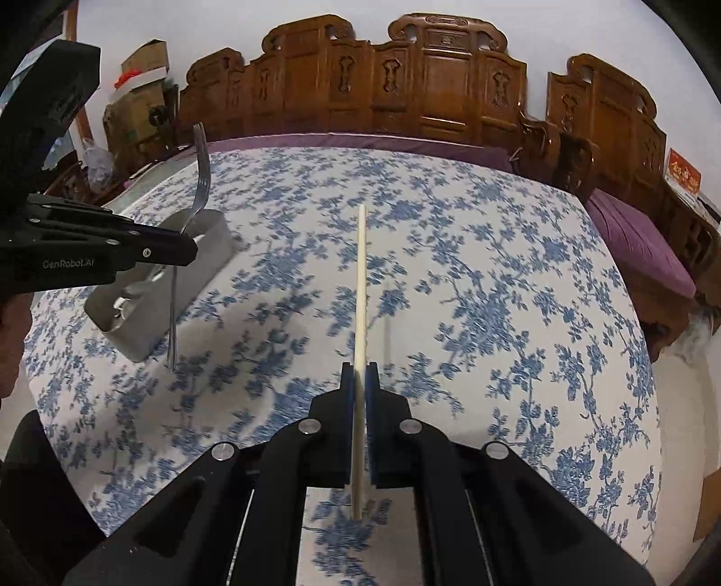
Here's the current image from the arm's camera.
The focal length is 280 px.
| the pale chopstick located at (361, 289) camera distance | 153 millimeters |
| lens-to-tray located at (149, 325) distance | 227 millimeters |
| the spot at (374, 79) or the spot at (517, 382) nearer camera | the spot at (517, 382) |
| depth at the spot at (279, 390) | 211 millimeters |
